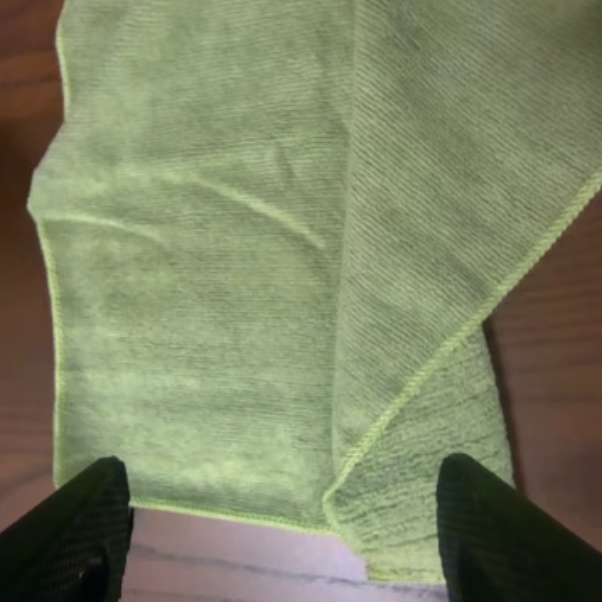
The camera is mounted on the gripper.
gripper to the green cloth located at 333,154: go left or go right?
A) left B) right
B)
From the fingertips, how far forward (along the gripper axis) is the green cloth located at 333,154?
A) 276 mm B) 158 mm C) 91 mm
B)
